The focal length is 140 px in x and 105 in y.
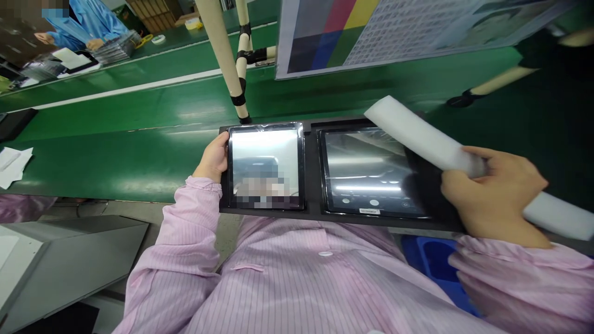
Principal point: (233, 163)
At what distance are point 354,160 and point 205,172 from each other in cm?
31.8

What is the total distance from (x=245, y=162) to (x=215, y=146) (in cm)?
8.2

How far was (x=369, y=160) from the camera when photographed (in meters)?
0.303

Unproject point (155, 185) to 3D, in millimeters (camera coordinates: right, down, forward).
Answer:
(-239, 90, 443)

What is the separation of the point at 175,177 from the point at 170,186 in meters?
0.034

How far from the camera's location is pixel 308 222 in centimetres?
32.8

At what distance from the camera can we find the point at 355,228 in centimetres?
33.8

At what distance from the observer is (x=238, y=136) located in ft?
1.058

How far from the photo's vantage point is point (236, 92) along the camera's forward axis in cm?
30.9

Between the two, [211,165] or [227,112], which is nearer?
[211,165]

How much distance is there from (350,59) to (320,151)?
21.0 centimetres

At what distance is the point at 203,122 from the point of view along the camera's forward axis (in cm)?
49.0

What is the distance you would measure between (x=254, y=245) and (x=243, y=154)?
231 millimetres

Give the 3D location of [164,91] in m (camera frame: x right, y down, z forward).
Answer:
(-0.284, -0.390, 0.589)

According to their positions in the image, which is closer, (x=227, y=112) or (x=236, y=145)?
(x=236, y=145)

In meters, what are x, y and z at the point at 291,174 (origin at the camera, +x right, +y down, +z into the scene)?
(0.120, 0.030, 0.301)

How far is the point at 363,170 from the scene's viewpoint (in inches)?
11.64

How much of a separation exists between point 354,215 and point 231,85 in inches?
16.26

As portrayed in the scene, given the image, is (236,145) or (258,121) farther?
(258,121)

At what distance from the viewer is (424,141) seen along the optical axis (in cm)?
24.5

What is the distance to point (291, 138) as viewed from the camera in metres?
0.302

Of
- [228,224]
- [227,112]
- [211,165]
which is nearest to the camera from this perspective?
[211,165]

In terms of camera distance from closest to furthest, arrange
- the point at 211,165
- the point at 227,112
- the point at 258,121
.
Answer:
the point at 211,165 → the point at 258,121 → the point at 227,112
